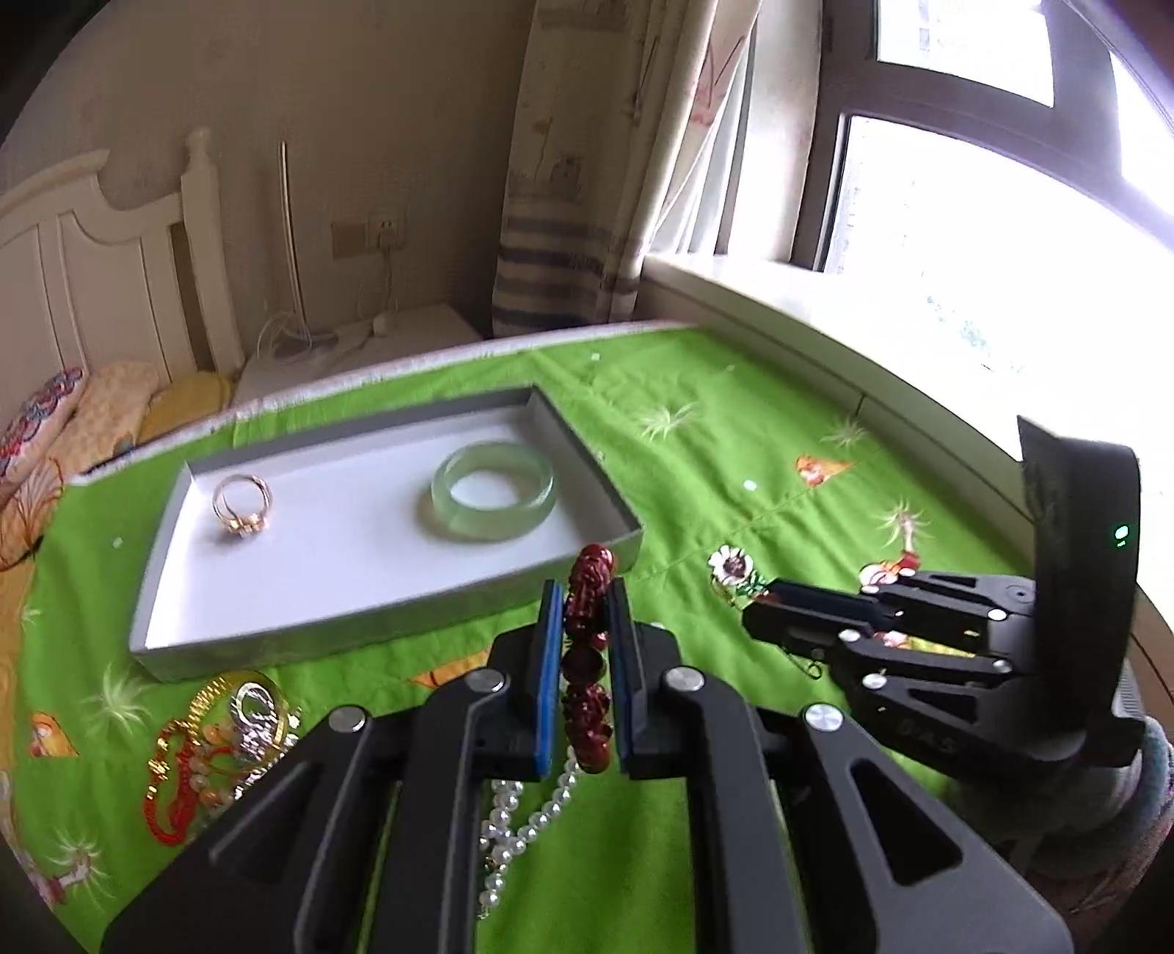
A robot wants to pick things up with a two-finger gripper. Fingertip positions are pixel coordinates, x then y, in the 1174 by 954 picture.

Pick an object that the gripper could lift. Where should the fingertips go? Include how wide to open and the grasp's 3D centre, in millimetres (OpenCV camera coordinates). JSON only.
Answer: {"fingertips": [[238, 542], [247, 493]], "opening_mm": 49, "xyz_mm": [-227, 22, 237]}

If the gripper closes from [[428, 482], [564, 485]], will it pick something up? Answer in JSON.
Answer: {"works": true}

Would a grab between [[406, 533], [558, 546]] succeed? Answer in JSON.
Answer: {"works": false, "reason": "slips"}

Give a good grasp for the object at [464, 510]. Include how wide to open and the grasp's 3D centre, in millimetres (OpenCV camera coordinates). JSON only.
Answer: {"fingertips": [[423, 501], [565, 490]], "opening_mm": 90, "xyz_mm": [-56, 8, 277]}

